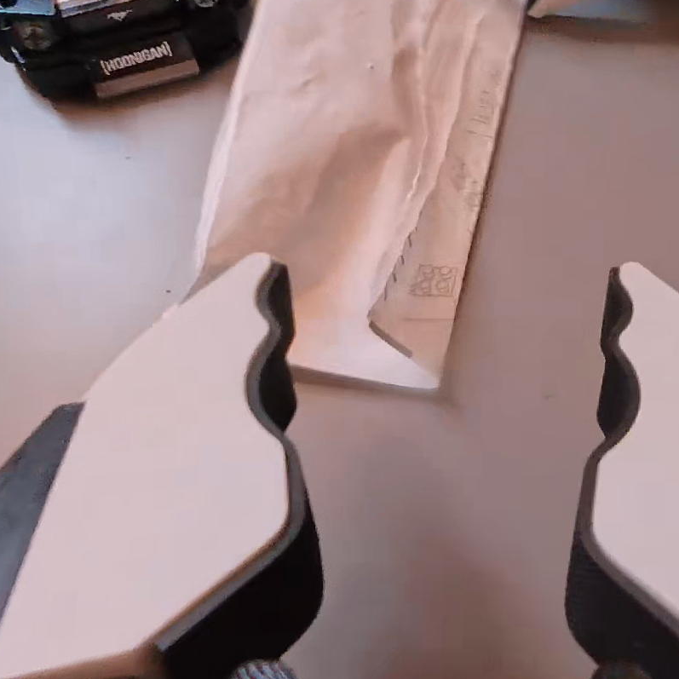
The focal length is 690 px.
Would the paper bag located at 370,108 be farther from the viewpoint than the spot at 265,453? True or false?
True

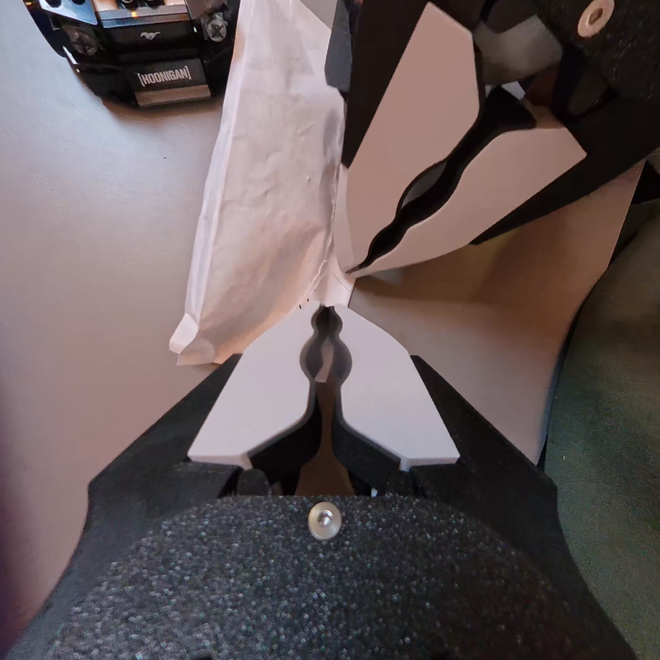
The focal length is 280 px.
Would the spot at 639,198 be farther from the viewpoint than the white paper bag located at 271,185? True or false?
True

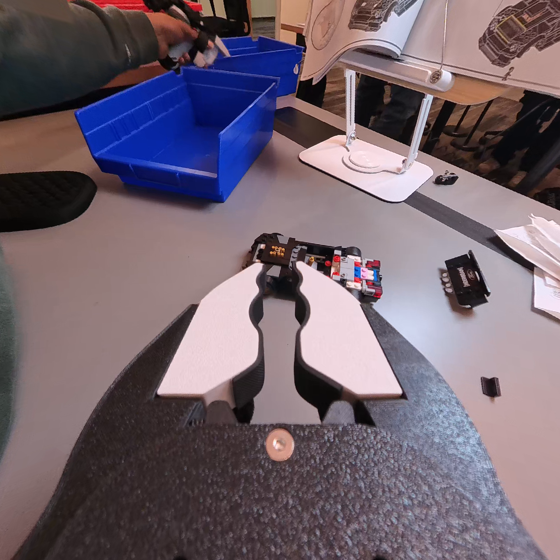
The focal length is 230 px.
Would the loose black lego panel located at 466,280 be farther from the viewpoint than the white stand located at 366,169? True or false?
False

